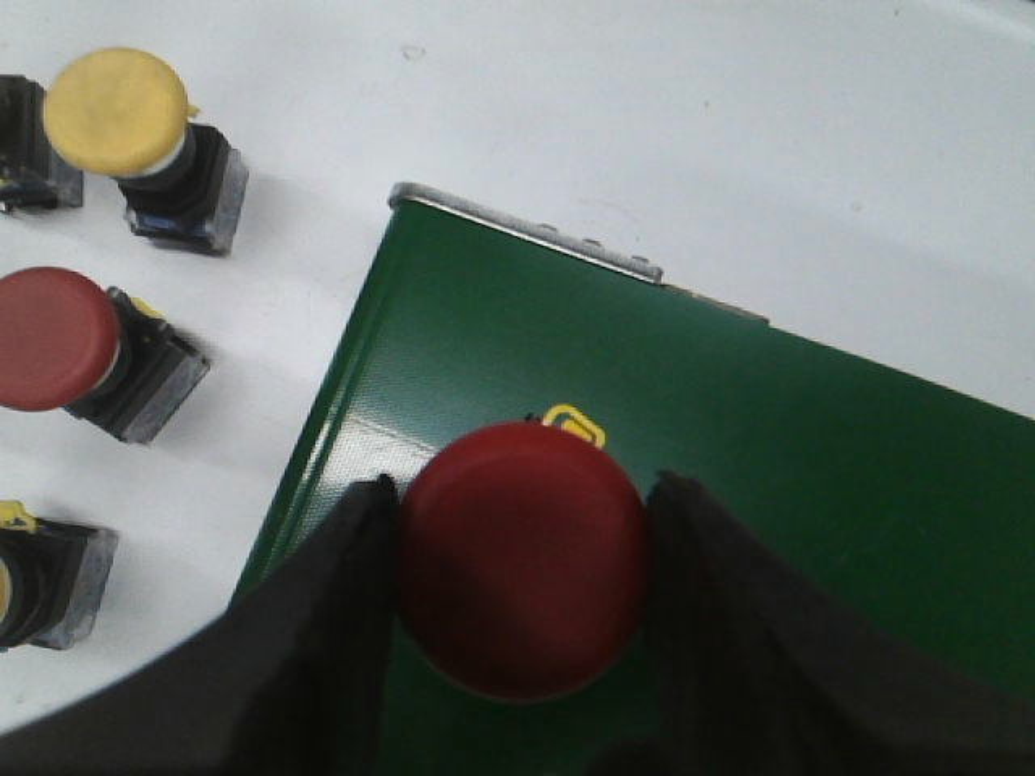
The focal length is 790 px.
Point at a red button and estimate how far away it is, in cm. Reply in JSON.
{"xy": [54, 337], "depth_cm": 20.1}
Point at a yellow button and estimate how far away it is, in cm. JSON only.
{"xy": [115, 115], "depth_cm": 21.5}
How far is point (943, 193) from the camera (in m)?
0.31
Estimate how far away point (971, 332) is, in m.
0.30
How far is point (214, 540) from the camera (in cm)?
26.5
